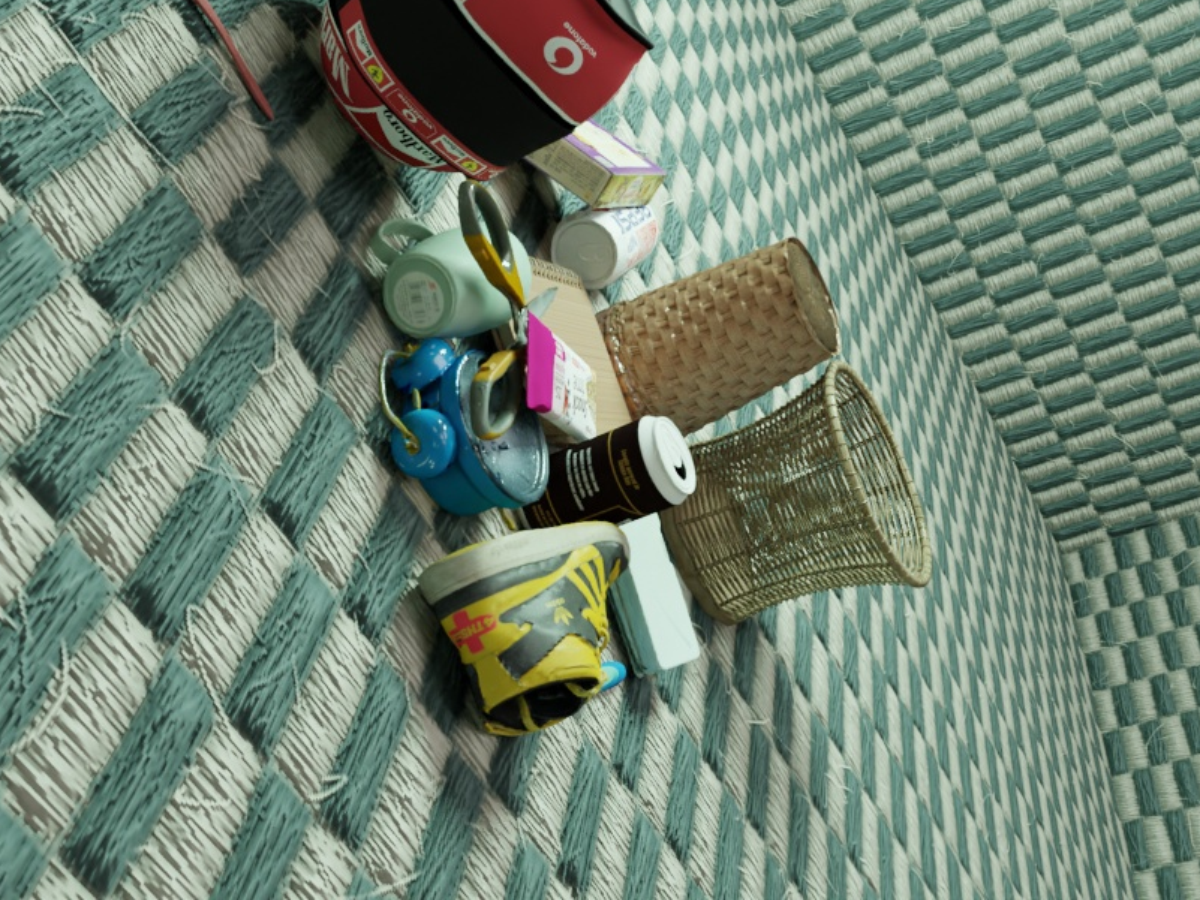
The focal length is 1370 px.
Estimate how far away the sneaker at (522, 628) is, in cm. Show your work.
Edges: (524, 530), (522, 734)
Physical size across the view ≈ 14.3 cm
Apparent size = √((524 − 522)² + (734 − 530)²) = 204 px
Distance from the camera = focal length × physical size / apparent size = 1370 × 14.3 / 204 = 96.0 cm
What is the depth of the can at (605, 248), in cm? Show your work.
Edges: (550, 244), (656, 244)
Physical size across the view ≈ 10.4 cm
Apparent size = 656 − 550 = 106 px
Distance from the camera = focal length × physical size / apparent size = 1370 × 10.4 / 106 = 134.4 cm
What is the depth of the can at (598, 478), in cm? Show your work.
Edges: (524, 513), (689, 447)
Physical size across the view ≈ 13.7 cm
Apparent size = √((689 − 524)² + (513 − 447)²) = 178 px
Distance from the camera = focal length × physical size / apparent size = 1370 × 13.7 / 178 = 105.4 cm
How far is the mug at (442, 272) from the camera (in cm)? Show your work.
Edges: (381, 279), (533, 279)
Physical size across the view ≈ 11.3 cm
Apparent size = 533 − 381 = 152 px
Distance from the camera = focal length × physical size / apparent size = 1370 × 11.3 / 152 = 101.8 cm
